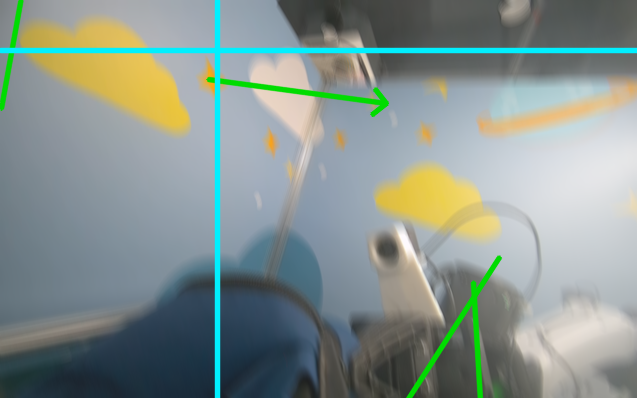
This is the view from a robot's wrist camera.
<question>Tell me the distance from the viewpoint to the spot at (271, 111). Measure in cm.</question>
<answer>68.9 centimeters</answer>
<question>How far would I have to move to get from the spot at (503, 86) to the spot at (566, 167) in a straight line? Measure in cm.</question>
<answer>24.7 centimeters</answer>
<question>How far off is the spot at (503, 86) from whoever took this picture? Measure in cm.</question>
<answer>60.2 centimeters</answer>
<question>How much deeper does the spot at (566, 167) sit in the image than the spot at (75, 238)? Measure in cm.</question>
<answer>11.8 centimeters</answer>
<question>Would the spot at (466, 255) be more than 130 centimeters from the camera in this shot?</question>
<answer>no</answer>
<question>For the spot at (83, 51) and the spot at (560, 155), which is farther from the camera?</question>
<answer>the spot at (560, 155)</answer>
